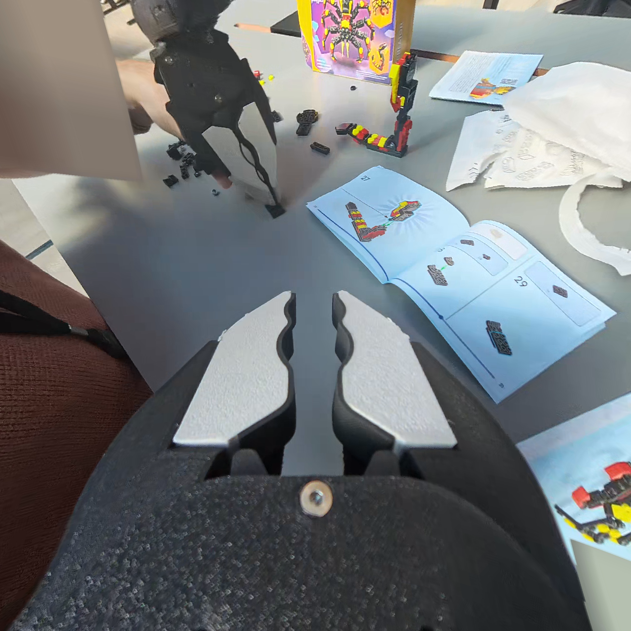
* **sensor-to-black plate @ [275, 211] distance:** 30.3 centimeters
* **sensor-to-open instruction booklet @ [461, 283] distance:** 20.6 centimeters
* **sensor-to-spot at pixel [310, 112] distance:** 38.7 centimeters
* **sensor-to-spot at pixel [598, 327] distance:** 19.3 centimeters
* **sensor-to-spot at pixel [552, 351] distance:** 19.0 centimeters
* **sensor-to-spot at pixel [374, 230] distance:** 25.3 centimeters
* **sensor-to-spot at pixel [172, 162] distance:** 39.6 centimeters
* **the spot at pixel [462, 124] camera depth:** 32.3 centimeters
